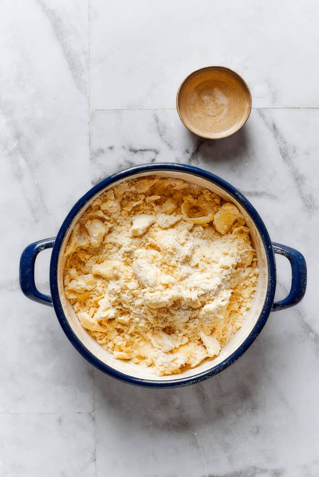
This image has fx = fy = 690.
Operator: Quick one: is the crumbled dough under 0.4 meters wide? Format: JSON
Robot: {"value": true}
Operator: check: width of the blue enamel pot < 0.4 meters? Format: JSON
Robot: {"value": true}
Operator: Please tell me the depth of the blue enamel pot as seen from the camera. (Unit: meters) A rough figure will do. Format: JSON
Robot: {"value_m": 0.69}
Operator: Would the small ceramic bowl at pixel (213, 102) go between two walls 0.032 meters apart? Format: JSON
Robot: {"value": false}
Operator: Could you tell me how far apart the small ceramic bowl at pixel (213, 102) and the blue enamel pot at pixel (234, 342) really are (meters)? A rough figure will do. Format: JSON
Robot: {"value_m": 0.26}
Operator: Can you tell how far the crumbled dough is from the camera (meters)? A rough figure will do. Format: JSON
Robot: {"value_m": 0.68}
